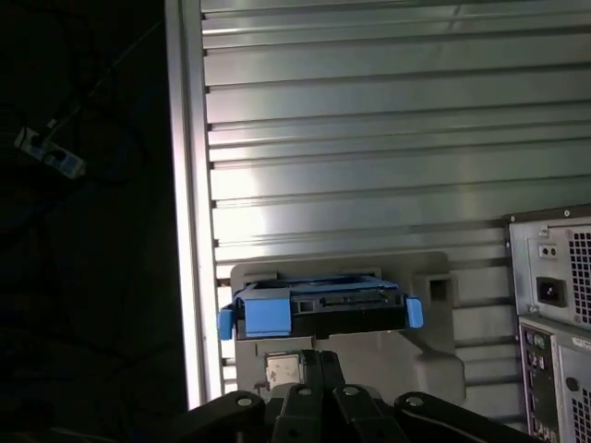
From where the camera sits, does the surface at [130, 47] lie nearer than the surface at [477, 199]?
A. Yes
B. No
B

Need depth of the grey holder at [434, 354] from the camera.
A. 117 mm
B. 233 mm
B

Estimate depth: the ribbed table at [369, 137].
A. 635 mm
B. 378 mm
B

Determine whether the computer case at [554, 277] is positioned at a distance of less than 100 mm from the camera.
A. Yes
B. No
B

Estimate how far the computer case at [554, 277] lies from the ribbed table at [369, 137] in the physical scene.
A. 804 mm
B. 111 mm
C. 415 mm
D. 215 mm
D

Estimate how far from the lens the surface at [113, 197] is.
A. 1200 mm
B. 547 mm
A

